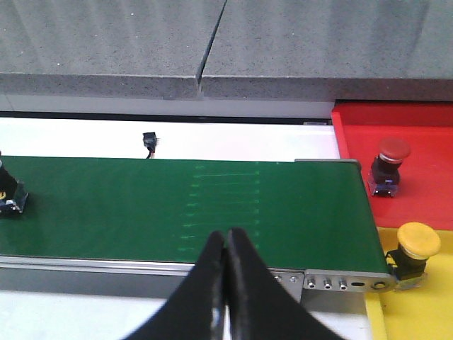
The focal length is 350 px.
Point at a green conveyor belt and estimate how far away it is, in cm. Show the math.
Location: (93, 208)
Edges: (28, 202), (372, 217)
Span in the image = √((372 − 28)² + (217 − 202)²) = 344 px
Physical span ≈ 38.1 cm
Distance = focal length × physical span ÷ span in the image = 350 × 38.1 ÷ 344 = 38.8 cm
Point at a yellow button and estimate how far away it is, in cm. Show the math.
Location: (420, 242)
Edges: (418, 222), (418, 258)
Span in the image = 258 − 222 = 36 px
Physical span ≈ 3.6 cm
Distance = focal length × physical span ÷ span in the image = 350 × 3.6 ÷ 36 = 35.0 cm
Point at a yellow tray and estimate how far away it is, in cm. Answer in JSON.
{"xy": [417, 313], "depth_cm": 35.6}
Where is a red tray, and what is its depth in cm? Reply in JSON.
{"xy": [423, 198], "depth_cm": 46.3}
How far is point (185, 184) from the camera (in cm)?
41.1
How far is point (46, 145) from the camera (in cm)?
59.5
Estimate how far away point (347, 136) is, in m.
0.568
